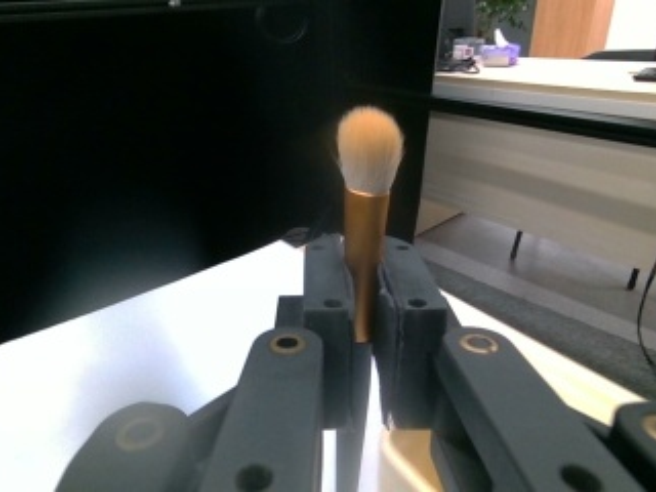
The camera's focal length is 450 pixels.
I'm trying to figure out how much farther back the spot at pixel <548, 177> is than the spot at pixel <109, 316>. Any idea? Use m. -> 0.88
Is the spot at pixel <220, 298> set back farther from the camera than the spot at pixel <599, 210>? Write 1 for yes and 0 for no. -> 0
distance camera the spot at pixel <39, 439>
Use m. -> 0.37
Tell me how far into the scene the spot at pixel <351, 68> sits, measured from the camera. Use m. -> 1.38
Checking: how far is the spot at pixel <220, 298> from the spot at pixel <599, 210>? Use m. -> 1.22
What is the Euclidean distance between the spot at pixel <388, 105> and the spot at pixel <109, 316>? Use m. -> 1.00
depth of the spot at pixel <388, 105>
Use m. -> 1.28
